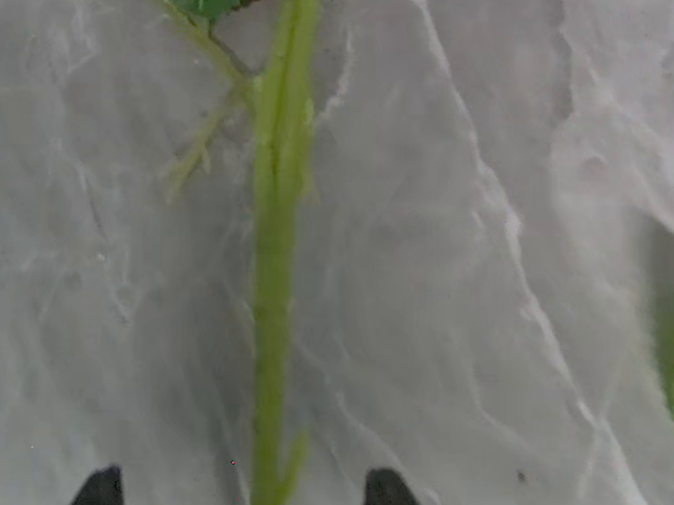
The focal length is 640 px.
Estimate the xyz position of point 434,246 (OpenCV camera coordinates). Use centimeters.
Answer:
(2.0, -0.2, 14.6)

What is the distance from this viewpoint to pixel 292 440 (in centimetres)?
13.7

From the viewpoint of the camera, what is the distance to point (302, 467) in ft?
0.45

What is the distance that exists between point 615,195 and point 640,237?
10 millimetres

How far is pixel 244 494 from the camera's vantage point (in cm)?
13.5

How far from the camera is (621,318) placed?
0.15m

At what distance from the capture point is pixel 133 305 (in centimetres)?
13.1

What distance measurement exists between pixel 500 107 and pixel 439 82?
0.049ft

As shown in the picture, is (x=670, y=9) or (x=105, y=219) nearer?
(x=105, y=219)

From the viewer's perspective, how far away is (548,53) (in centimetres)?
15.4

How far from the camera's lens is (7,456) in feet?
0.41

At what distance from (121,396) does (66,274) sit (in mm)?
26

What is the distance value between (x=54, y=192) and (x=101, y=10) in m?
0.04

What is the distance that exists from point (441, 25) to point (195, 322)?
0.277 feet

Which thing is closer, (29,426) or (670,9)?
(29,426)

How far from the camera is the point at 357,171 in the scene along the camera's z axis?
0.468 feet

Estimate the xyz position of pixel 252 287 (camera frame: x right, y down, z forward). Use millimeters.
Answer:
(-19, 6, 137)

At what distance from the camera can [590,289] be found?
153 millimetres

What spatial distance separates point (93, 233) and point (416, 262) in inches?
2.73

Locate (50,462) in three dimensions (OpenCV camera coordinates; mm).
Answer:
(-57, 38, 127)
